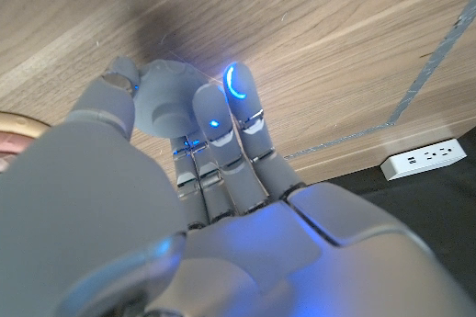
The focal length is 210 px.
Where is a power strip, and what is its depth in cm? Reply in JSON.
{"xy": [423, 157], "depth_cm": 49.1}
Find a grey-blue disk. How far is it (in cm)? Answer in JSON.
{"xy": [164, 96], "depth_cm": 12.8}
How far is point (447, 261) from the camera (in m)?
0.466
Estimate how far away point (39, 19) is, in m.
0.140
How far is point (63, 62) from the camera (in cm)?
16.8
